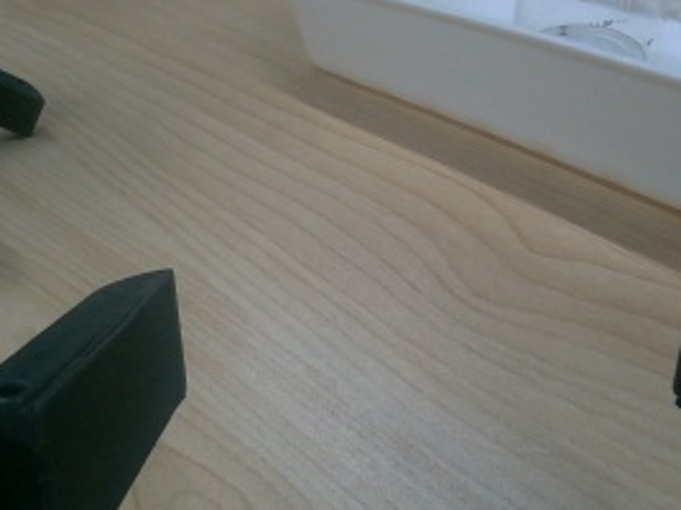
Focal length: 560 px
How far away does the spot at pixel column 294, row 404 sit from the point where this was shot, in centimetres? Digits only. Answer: 14.8
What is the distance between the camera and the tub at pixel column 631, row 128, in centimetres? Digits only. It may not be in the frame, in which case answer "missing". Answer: 15.5
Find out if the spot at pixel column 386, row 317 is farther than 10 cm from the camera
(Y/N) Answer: Y
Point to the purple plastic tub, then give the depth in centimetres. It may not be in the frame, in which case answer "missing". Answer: missing
